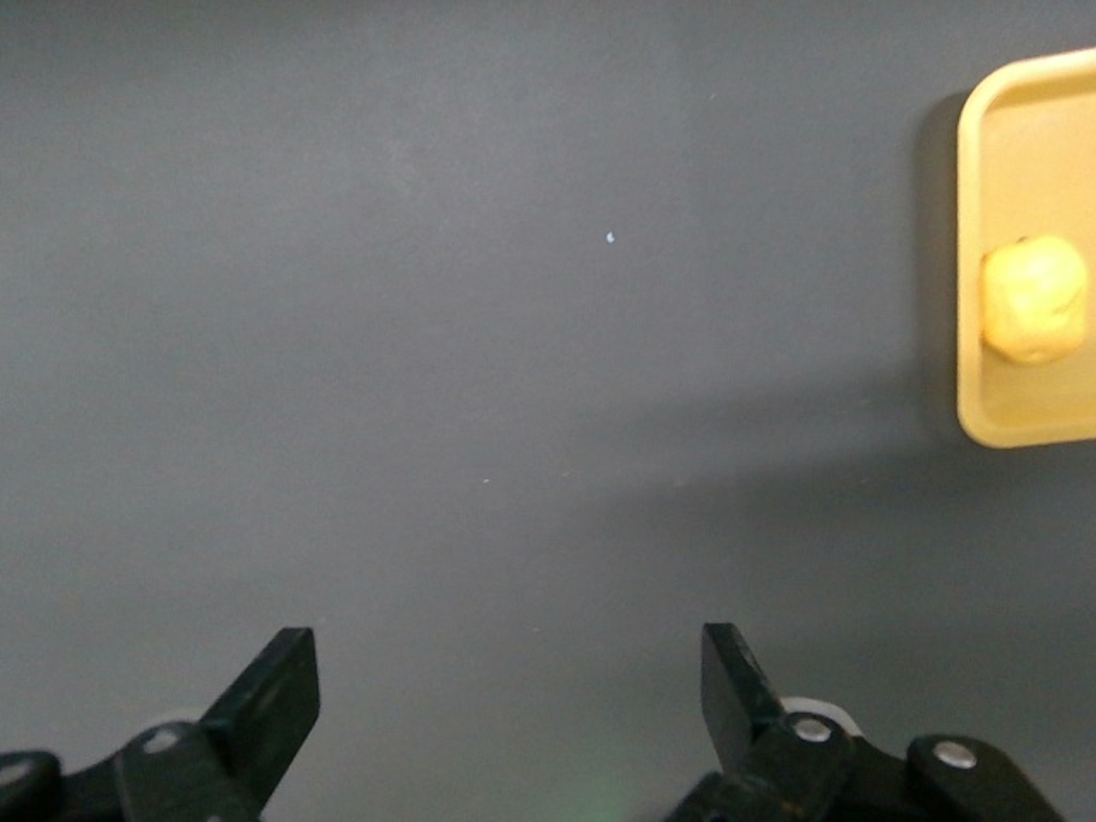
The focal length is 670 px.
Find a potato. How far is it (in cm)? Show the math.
Location: (1036, 300)
Endpoints: (1034, 238), (1034, 362)
Span in the image = 362 - 238 = 124 px
Actual span ≈ 8.4 cm
Depth = focal length * actual span / span in the image = 670 * 8.4 / 124 = 45.4 cm
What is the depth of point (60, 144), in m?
0.515
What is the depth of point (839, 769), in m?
0.097
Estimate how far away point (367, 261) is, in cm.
52.0
